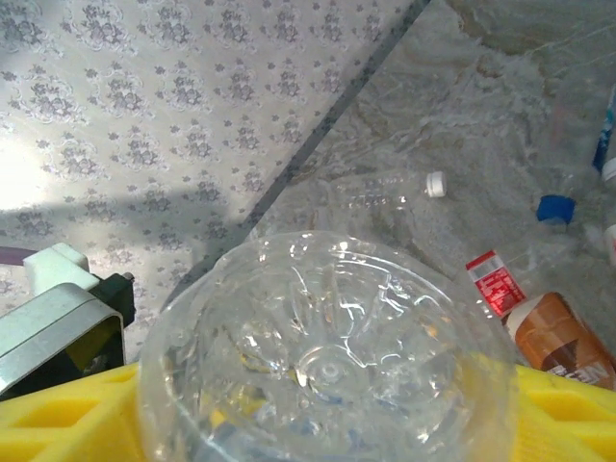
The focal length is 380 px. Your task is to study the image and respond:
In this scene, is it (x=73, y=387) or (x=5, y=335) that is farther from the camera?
(x=5, y=335)

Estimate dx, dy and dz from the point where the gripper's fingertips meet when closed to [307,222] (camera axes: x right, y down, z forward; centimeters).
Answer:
(-0.4, -5.0, 52.8)

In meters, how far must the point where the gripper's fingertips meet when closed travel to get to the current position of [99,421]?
0.048

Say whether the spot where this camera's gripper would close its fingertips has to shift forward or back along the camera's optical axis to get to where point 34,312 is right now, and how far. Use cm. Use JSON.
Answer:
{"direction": "forward", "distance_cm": 2.9}

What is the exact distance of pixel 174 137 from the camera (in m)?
0.586

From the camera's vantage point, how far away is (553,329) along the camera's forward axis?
0.312 m

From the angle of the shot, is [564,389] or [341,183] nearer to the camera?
[564,389]

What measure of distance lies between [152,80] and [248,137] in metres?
0.177

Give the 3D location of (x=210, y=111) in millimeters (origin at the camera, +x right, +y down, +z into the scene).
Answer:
(-157, -190, 593)

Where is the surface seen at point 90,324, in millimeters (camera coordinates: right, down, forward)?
(-74, 31, 126)

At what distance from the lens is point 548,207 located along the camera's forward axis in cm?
36.7

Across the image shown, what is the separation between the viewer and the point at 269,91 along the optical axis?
0.628 m

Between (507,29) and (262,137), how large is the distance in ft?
1.337

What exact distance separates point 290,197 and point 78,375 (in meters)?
0.558

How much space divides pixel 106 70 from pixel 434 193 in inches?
18.32

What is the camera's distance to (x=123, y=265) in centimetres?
65.3

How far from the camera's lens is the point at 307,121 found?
697 mm

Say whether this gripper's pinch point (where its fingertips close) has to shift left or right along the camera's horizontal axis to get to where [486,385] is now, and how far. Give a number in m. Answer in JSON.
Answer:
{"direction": "right", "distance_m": 0.035}

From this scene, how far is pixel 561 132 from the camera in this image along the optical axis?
1.404 feet

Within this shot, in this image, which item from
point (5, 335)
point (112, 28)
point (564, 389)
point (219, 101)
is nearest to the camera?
point (564, 389)

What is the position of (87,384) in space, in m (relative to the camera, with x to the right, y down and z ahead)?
(-0.045, 0.031, 0.076)

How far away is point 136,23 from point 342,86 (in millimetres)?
356

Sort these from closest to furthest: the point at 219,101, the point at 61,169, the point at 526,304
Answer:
the point at 526,304 → the point at 61,169 → the point at 219,101

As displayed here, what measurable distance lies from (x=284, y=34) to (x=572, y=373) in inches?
22.61

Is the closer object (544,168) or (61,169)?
(544,168)

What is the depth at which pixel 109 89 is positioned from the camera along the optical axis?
1.662ft

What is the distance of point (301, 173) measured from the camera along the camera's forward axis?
0.676 m
